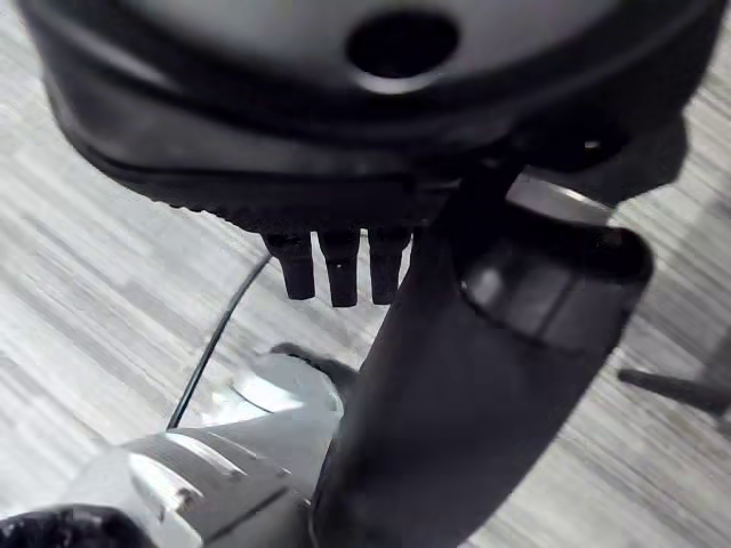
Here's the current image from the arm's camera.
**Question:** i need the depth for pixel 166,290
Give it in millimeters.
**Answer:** 662mm

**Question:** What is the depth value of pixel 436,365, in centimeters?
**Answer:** 9.1cm

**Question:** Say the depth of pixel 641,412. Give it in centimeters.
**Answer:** 63.6cm

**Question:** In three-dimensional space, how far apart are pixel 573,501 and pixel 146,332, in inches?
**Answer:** 33.8in

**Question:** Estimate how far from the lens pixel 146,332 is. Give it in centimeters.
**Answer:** 65.9cm

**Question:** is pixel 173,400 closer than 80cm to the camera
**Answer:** Yes

